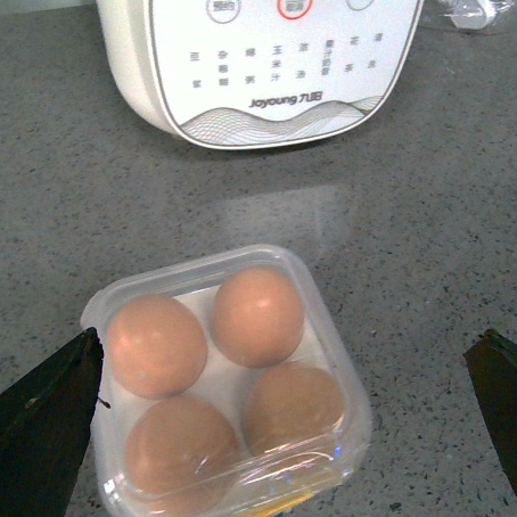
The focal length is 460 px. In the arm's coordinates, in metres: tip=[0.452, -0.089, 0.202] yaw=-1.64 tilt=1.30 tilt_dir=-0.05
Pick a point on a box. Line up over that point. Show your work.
Box: at (268, 483)
Spot straight below the gripper: (276, 468)
Offset right in the image ≈ -0.003 m
Offset up in the image ≈ -0.002 m
Image right, in the arm's axes = (cos(yaw), sin(yaw)) = (cos(-1.64), sin(-1.64)) = (-0.069, -0.998)
Image up, in the arm's axes = (-sin(yaw), cos(yaw)) = (0.998, -0.069)
Move = offset right × image right + offset up × image up = -0.003 × (-0.069, -0.998) + (-0.002) × (0.998, -0.069) = (-0.002, 0.003) m
New position = tip + move = (0.452, -0.089) + (-0.002, 0.003) = (0.450, -0.086) m
Distance to move = √((-0.002)² + 0.003²) = 0.004 m
Lined up before the move (within 0.02 m)? 0.004 < 0.02, so yes
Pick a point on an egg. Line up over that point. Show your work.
Egg: at (156, 339)
Spot straight below the gripper: (276, 468)
Offset right in the image ≈ -0.044 m
Offset up in the image ≈ 0.041 m
Image right, in the arm's axes = (cos(yaw), sin(yaw)) = (cos(-1.64), sin(-1.64)) = (-0.069, -0.998)
Image up, in the arm's axes = (-sin(yaw), cos(yaw)) = (0.998, -0.069)
Move = offset right × image right + offset up × image up = -0.044 × (-0.069, -0.998) + 0.041 × (0.998, -0.069) = (0.044, 0.041) m
New position = tip + move = (0.452, -0.089) + (0.044, 0.041) = (0.496, -0.048) m
Distance to move = √(0.044² + 0.041²) = 0.060 m
Lined up before the move (within 0.02 m)? 0.060 ≥ 0.02, so no
